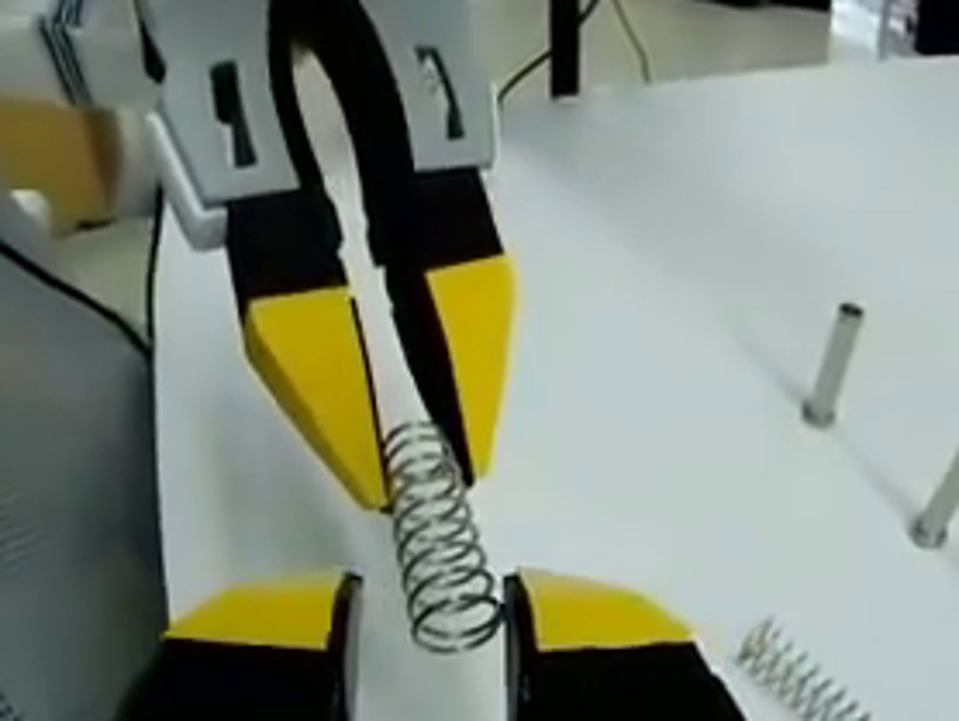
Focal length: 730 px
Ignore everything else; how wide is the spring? 0.7 inches
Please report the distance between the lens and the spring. 5.2 inches
